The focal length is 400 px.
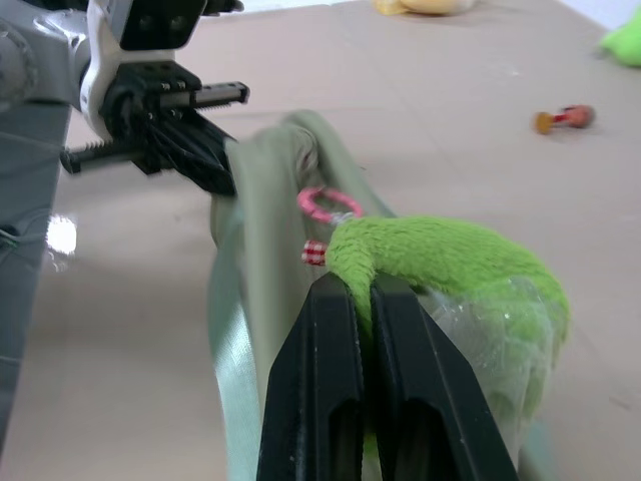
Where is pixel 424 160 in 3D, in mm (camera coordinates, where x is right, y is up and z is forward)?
(109, 81, 399)

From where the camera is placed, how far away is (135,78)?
20.6cm

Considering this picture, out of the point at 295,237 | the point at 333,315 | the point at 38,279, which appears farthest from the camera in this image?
the point at 38,279

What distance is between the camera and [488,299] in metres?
0.10

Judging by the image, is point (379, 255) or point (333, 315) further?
point (379, 255)

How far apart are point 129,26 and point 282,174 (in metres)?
0.13

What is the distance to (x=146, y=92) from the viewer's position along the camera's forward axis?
202 millimetres

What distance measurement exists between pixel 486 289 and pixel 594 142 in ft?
1.38

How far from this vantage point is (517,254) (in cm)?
10.5

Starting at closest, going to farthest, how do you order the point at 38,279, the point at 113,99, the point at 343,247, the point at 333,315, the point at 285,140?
the point at 333,315
the point at 343,247
the point at 285,140
the point at 113,99
the point at 38,279

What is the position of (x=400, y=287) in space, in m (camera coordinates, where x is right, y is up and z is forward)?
(0.018, -0.010, 0.084)

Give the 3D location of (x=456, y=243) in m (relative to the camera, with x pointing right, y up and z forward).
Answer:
(0.037, -0.001, 0.104)

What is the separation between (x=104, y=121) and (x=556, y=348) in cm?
24.0

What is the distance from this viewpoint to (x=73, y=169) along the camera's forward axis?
0.20 meters

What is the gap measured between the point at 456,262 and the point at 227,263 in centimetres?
9.8

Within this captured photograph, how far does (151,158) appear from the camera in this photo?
22.1 cm

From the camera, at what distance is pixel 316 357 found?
6.4 cm

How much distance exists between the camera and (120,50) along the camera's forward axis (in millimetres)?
206

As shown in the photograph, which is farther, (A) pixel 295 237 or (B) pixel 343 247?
(A) pixel 295 237

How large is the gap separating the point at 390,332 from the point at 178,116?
0.628 ft

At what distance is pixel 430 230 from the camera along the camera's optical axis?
0.10 m

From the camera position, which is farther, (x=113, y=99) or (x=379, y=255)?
(x=113, y=99)

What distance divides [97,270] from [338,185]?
0.25 m
